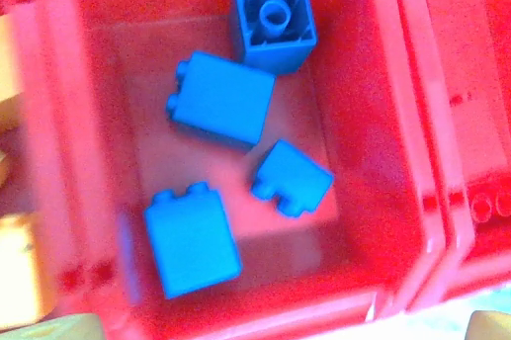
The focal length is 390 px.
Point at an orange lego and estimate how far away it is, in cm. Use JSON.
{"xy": [6, 292], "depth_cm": 15.0}
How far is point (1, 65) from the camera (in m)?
0.15
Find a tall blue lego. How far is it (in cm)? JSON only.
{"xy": [289, 176], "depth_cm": 17.7}
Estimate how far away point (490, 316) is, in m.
0.08
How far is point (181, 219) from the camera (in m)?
0.16
